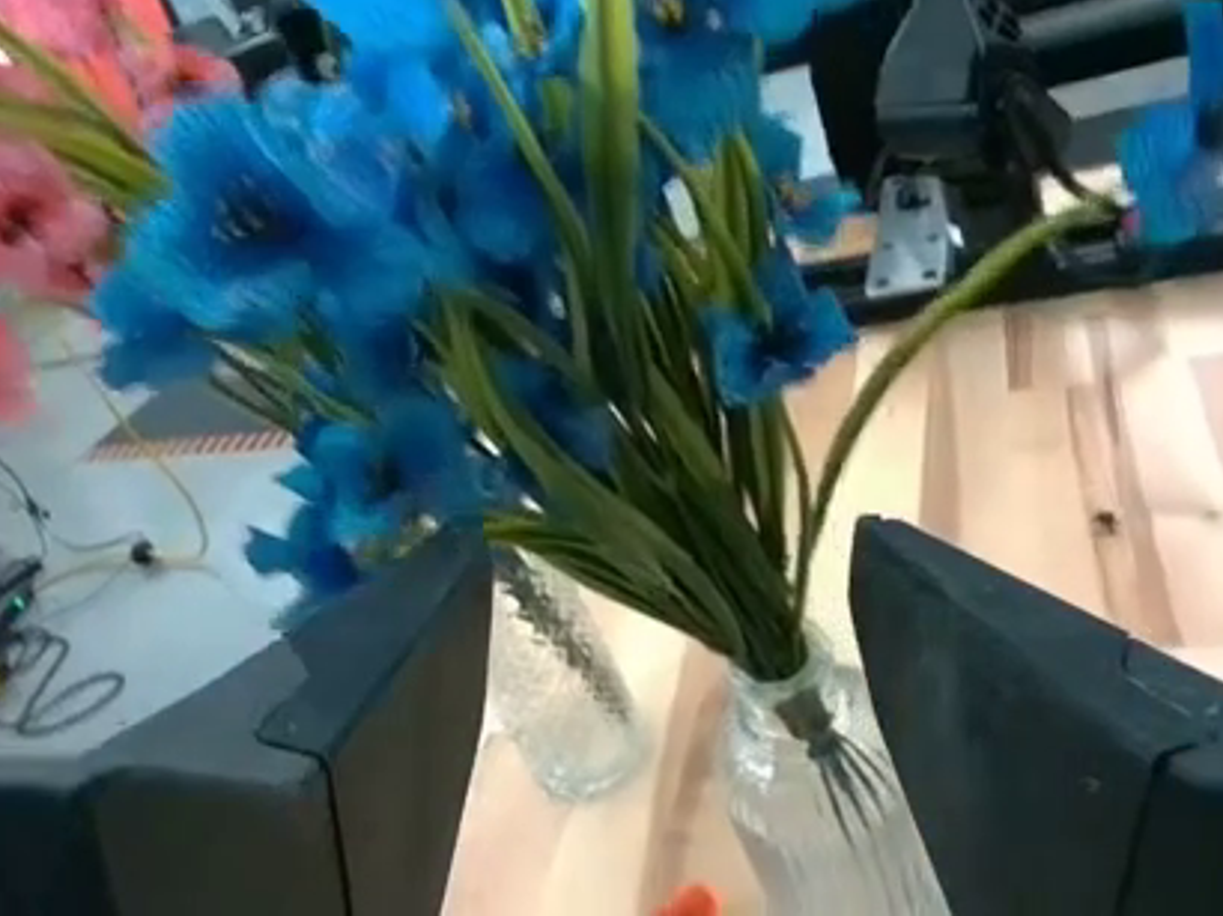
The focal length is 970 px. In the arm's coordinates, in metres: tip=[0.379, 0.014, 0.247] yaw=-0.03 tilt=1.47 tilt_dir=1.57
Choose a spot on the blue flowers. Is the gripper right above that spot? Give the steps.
Blue flowers: pixel (517, 198)
Going straight down, the gripper lands: below the image
Offset right in the image: about -0.012 m
Offset up in the image: about 0.058 m
Image right, in the arm's axes = (cos(yaw), sin(yaw)) = (cos(-0.03), sin(-0.03)) = (1.000, -0.030)
Image up, in the arm's axes = (-sin(yaw), cos(yaw)) = (0.030, 1.000)
Move = offset right * image right + offset up * image up = -0.012 * (1.000, -0.030) + 0.058 * (0.030, 1.000) = (-0.010, 0.058) m
Goal = tip + move = (0.379, 0.014) + (-0.010, 0.058) = (0.369, 0.072) m
Distance to move = sqrt((-0.010)^2 + 0.058^2) = 0.059 m
Lined up (within 0.02 m)? 0.059 >= 0.02, so no
